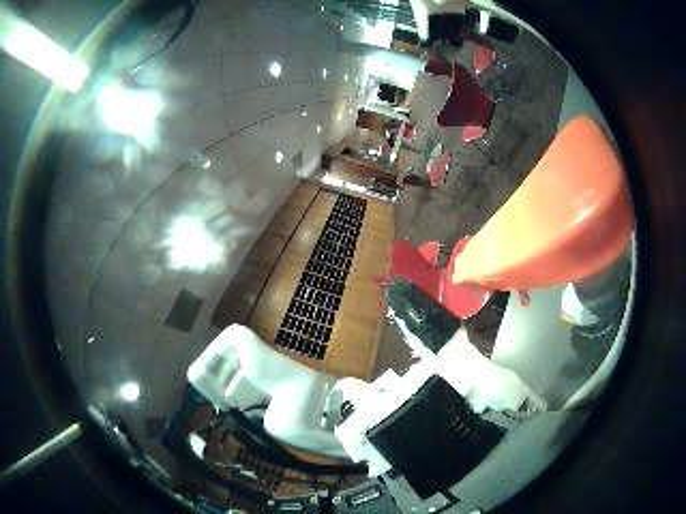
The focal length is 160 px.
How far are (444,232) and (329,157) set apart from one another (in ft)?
16.692

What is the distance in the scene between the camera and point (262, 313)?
2756mm

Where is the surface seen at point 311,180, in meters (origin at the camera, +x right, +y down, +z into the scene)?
(-0.874, -2.248, 4.853)

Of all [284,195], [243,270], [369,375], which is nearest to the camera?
[369,375]

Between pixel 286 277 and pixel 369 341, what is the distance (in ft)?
6.666

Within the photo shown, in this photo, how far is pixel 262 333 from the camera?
258.0 cm

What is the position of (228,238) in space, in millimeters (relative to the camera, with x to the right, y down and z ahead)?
(-2010, -242, 2589)

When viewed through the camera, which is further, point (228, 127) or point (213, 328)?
point (213, 328)

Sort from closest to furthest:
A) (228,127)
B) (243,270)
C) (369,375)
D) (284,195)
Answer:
(228,127) → (369,375) → (243,270) → (284,195)

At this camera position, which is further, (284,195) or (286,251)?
(284,195)

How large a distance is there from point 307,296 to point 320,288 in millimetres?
312

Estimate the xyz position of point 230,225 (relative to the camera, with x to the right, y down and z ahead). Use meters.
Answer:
(-1.945, -0.469, 2.554)

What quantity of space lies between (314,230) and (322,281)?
1285 mm

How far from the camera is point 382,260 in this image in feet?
11.842

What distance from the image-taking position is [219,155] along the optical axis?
5.741 ft

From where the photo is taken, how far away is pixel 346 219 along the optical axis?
13.914 ft

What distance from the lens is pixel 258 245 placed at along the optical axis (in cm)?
345.5

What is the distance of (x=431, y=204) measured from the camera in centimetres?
221.6

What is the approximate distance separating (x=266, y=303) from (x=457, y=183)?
3.570m

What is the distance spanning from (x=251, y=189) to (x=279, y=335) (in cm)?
278.4

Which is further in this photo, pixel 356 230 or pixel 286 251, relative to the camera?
pixel 356 230

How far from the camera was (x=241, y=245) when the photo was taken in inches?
118.27

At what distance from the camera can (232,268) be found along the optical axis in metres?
2.920
